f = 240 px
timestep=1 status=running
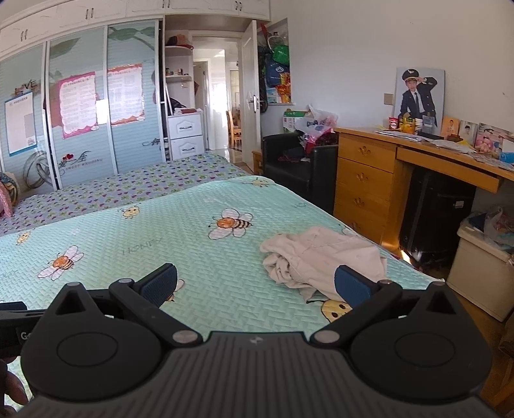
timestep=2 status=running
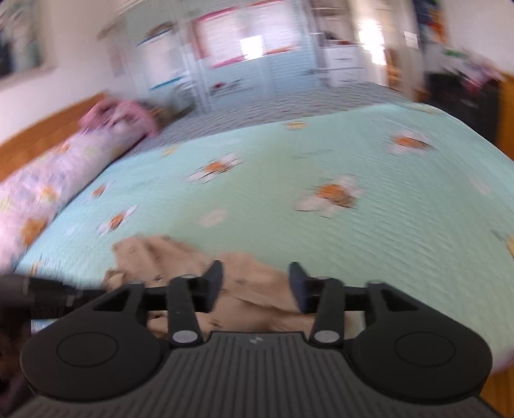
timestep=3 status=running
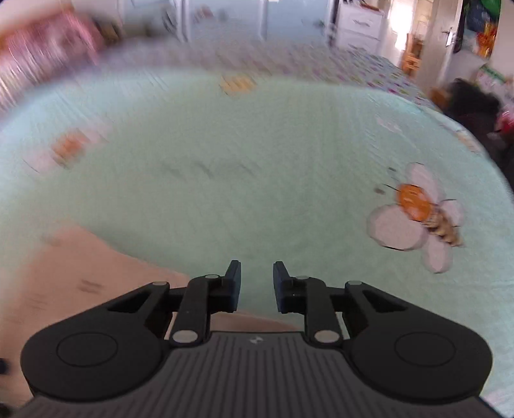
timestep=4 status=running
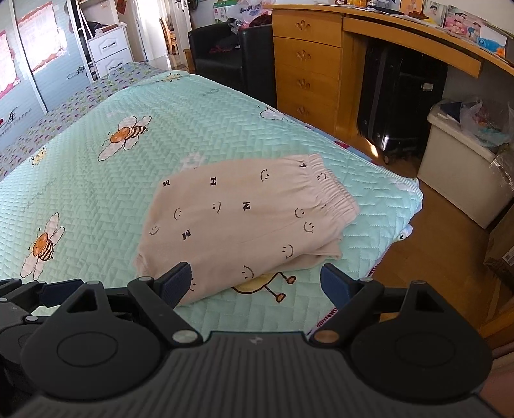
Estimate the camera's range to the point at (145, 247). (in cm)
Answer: ~27.5cm
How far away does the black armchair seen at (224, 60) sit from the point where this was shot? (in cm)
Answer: ~125.6cm
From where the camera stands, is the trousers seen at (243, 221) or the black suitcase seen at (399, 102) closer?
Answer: the trousers
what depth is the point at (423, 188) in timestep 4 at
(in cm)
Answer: ~97.3cm
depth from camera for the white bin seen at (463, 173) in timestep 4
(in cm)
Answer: ~73.6cm
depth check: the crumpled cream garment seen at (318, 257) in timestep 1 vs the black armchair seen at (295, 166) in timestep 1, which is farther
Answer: the black armchair
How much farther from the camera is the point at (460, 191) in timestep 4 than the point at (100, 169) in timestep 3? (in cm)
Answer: 50.2cm
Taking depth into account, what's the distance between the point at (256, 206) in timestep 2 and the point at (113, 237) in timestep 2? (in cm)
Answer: ~35.8cm
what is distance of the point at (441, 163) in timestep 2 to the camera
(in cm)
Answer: ~42.9cm
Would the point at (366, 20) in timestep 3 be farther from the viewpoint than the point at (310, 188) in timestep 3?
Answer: yes
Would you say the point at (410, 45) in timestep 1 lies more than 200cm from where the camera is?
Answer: no
